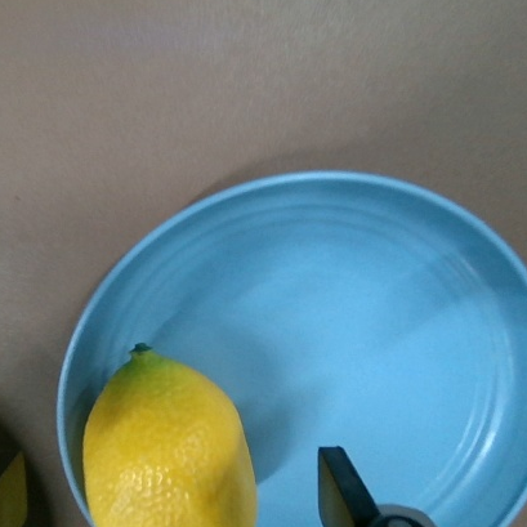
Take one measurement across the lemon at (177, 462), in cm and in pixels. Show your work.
Real span ≈ 5.9 cm
Endpoints: (83, 462), (251, 462)
Span in pixels = 251 - 83 = 168 px
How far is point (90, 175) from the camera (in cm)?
19.1
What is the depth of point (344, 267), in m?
0.193
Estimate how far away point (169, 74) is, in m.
0.182
